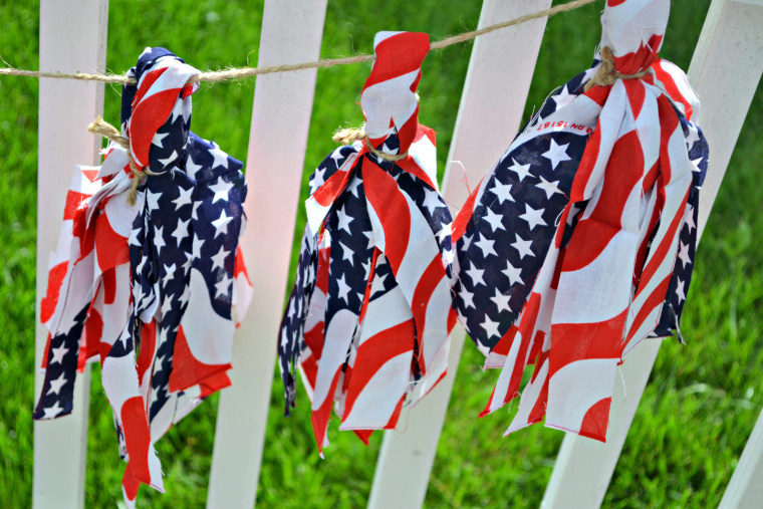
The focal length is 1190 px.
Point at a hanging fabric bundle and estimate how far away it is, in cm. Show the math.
Position in the image: (374, 261)
Endpoints: (356, 433), (402, 32)
Apparent size = sqrt((402 - 356)^2 + (433 - 32)^2) = 404 px
True size: about 25.5 cm
Distance = focal length * true size / apparent size = 1190 * 25.5 / 404 = 75.1 cm
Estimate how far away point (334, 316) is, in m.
0.774
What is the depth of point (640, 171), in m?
0.686
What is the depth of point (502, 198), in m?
0.726
